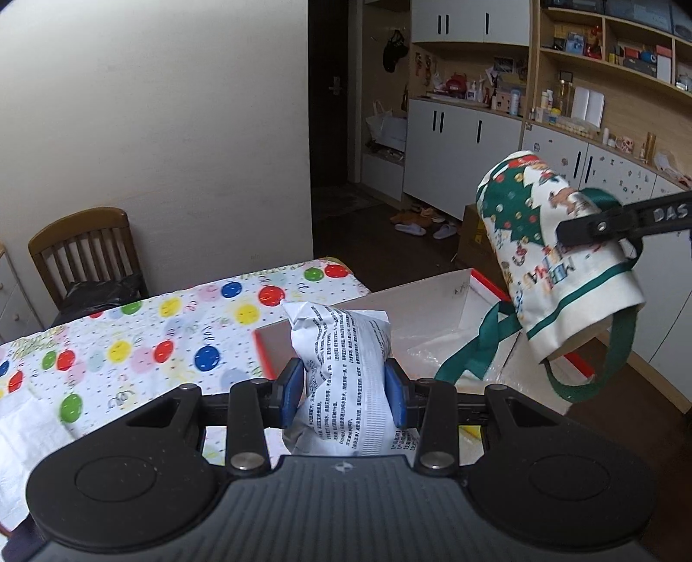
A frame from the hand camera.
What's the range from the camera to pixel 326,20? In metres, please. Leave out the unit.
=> 2.106
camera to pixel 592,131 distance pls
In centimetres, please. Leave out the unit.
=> 119.7
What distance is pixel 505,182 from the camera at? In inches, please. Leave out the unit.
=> 8.7
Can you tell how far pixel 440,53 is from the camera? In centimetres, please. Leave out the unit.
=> 191.4
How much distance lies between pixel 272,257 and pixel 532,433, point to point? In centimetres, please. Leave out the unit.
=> 134.9
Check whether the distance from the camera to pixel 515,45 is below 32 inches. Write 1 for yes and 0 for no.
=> 0
